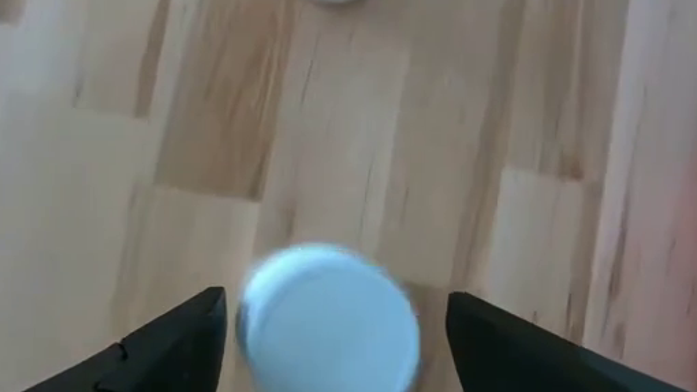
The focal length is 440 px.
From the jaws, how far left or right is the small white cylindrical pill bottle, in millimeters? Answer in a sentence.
Centering the tool tip on the small white cylindrical pill bottle calls for a sideways translation of 5 mm to the left.

